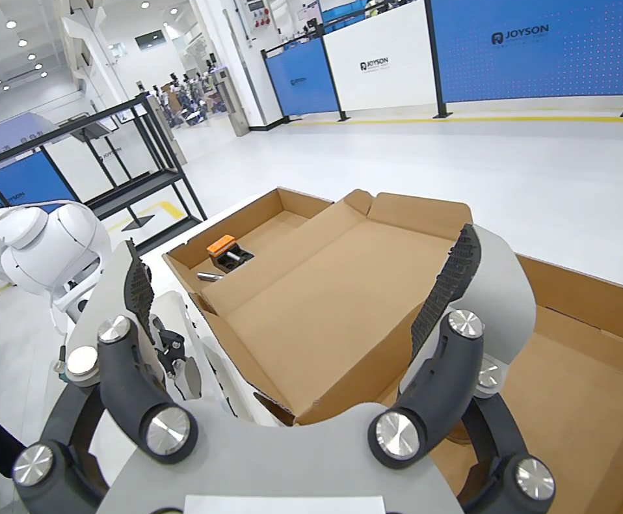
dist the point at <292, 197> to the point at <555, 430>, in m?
0.597 meters.
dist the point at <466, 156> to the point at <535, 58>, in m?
1.030 meters.
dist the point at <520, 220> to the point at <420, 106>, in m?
2.240 meters.
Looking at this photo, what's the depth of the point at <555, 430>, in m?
0.296 meters.
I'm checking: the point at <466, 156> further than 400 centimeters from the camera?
No.
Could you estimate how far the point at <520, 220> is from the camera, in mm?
1538 millimeters.
